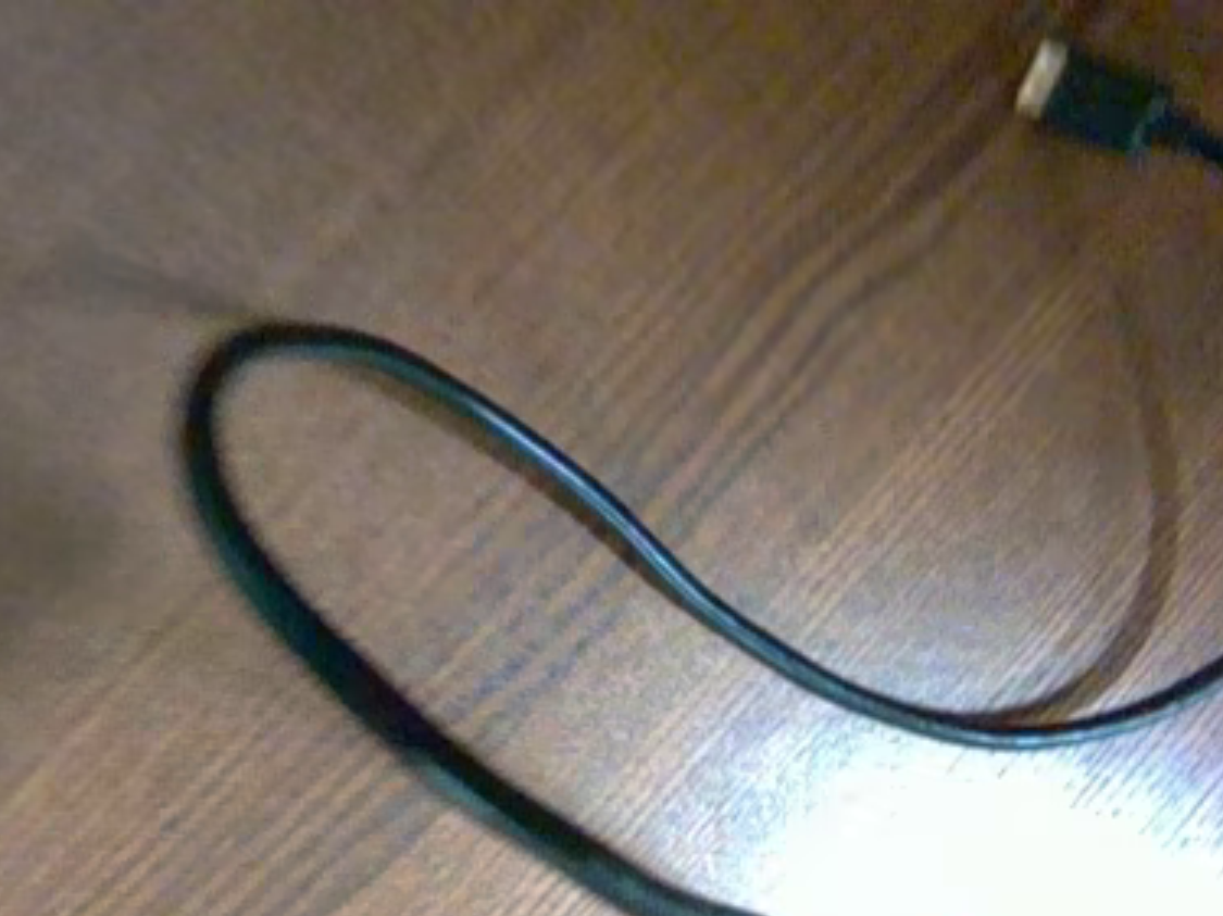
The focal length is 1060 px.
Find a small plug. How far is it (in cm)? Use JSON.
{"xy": [1084, 96], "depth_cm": 23.0}
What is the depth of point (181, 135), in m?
0.21
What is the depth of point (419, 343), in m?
0.22
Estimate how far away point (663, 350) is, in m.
0.22
